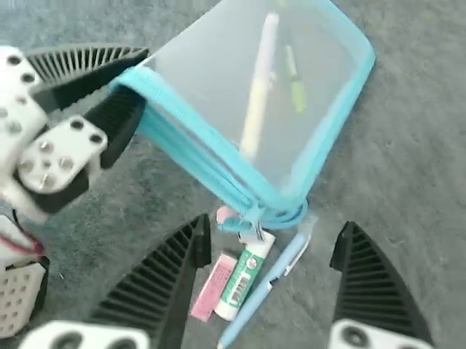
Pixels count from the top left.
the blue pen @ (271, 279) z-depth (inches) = 11.5
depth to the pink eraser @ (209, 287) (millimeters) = 278
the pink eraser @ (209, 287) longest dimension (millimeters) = 59
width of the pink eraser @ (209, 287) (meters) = 0.016
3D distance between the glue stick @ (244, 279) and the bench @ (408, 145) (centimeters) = 19.8
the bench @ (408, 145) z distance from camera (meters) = 0.313
